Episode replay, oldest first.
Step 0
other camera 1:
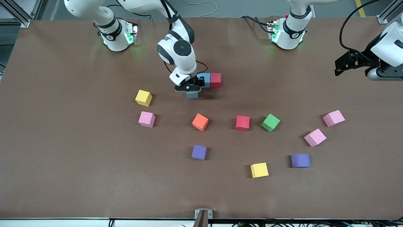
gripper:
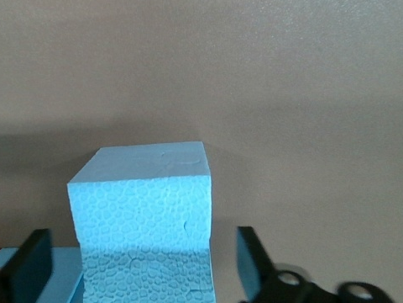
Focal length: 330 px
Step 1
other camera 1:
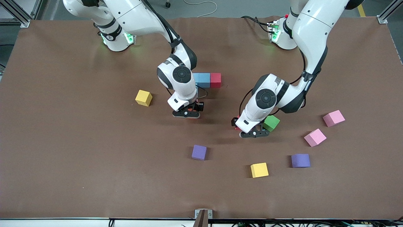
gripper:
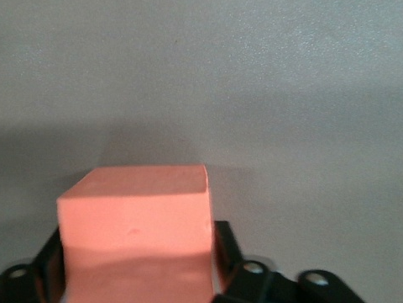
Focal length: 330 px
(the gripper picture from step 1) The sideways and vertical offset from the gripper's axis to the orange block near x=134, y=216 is 0.1 cm to the left and 2.6 cm up.
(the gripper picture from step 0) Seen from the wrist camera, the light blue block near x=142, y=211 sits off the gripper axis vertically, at 2.6 cm up.
